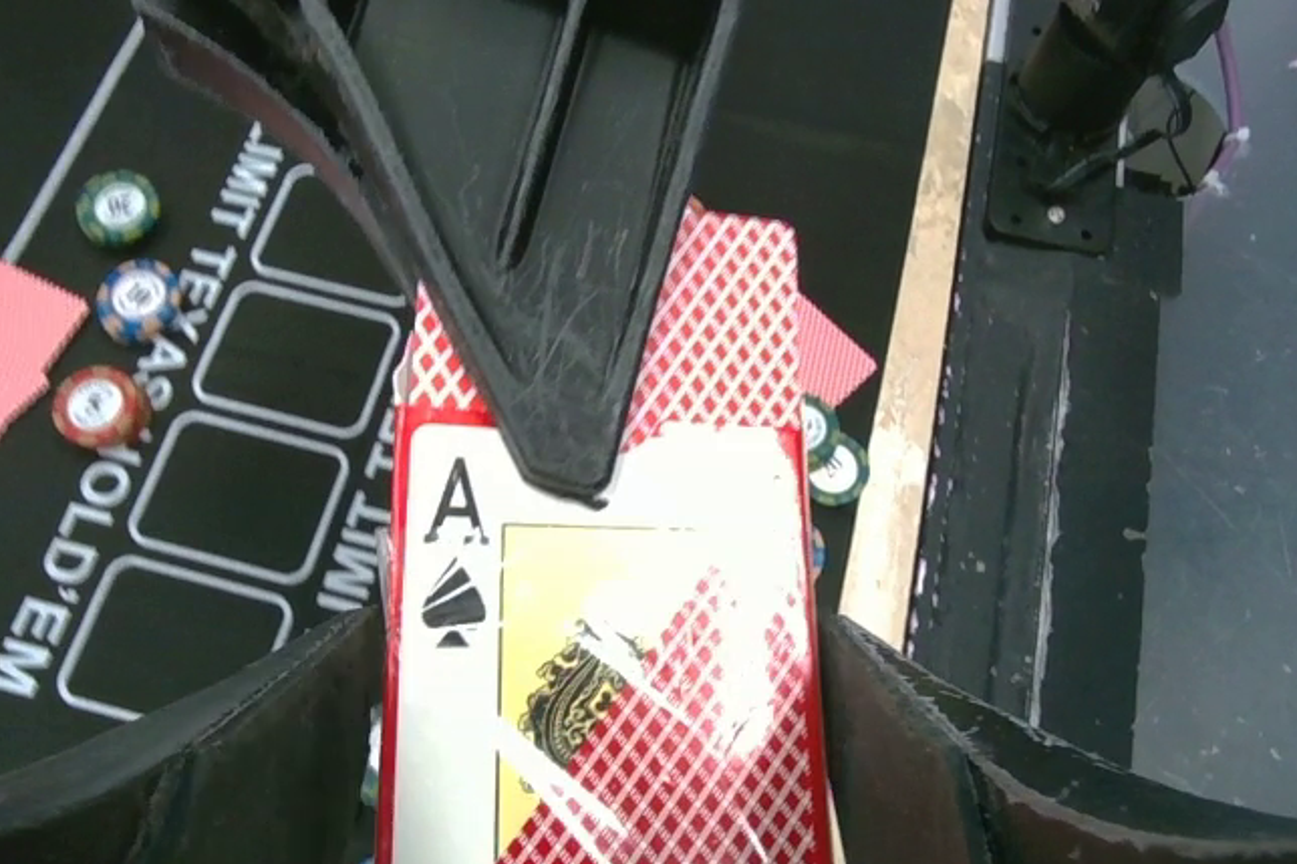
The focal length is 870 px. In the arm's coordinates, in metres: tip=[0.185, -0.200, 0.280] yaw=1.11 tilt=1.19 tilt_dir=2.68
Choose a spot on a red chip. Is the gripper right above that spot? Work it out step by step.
Red chip: at (103, 411)
Going straight down, the gripper lands at: (595, 632)
Error right in the image ≈ -0.254 m
Error up in the image ≈ 0.153 m
Image right, in the arm's axes = (cos(yaw), sin(yaw)) = (cos(1.11), sin(1.11)) = (0.445, 0.896)
Image up, in the arm's axes = (-sin(yaw), cos(yaw)) = (-0.896, 0.445)
Move = error right × image right + error up × image up = -0.254 × (0.445, 0.896) + 0.153 × (-0.896, 0.445) = (-0.250, -0.159) m
New position = tip + move = (0.185, -0.200) + (-0.250, -0.159) = (-0.065, -0.359) m
Distance to move = √((-0.250)² + (-0.159)²) = 0.296 m
Lined up (within 0.02 m)? 0.296 ≥ 0.02, so no
